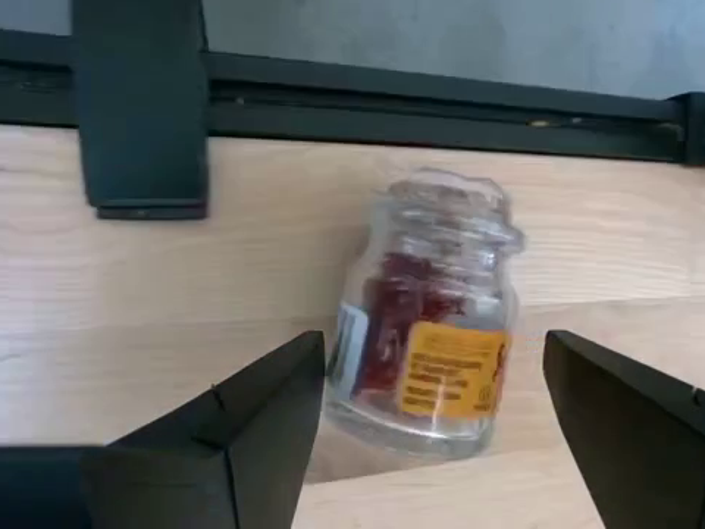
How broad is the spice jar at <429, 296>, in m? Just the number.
0.037
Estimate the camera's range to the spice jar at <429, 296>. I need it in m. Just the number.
0.098
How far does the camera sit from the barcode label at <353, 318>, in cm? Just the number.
10.3
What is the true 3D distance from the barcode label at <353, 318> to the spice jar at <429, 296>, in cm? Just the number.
1.7
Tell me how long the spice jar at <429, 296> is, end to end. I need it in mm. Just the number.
61
